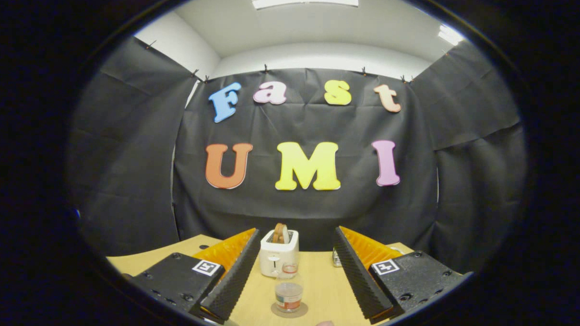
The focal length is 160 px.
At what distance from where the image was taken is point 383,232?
0.69m

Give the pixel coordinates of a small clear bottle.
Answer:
(289, 290)

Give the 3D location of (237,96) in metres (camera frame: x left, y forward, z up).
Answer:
(0.396, 1.037, 0.577)

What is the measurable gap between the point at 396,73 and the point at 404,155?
39.66 inches

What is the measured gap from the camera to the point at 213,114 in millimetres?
1039

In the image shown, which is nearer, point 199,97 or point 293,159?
point 293,159

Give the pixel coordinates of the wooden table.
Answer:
[321,286]

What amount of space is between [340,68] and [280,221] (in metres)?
1.38

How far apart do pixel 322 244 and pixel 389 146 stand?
29.14 inches

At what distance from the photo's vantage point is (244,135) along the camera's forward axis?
3.086ft

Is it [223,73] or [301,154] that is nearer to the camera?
[301,154]

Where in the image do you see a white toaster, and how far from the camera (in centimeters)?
(278, 253), 40.7 centimeters

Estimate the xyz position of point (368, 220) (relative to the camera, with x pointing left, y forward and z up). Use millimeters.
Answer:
(-419, 719, -356)

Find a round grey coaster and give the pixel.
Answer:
[289, 311]

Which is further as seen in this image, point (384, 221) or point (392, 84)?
point (392, 84)

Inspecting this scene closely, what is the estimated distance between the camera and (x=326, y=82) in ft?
3.17

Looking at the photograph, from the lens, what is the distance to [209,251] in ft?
0.28

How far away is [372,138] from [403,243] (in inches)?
30.83

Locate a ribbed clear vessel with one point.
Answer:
(337,257)

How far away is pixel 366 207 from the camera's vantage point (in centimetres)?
72.6

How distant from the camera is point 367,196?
73.4 centimetres

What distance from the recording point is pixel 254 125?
3.088ft
